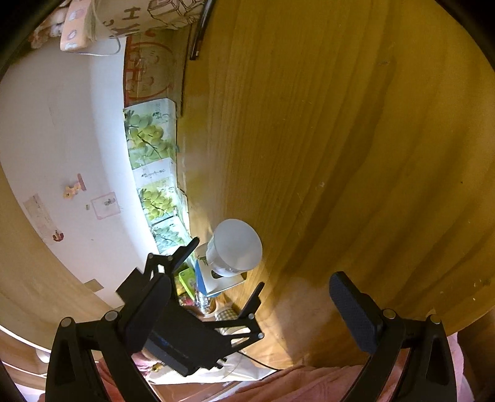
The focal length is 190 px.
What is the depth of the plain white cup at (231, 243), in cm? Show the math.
Real span ≈ 6.6 cm
Opposite edges: (223, 221), (241, 272)
Span in the image = √((241 − 223)² + (272 − 221)²) = 54 px
Distance = focal length × real span / span in the image = 190 × 6.6 / 54 = 23.2 cm
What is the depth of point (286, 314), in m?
0.253
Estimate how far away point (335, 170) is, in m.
0.126
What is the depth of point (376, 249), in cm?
11.7
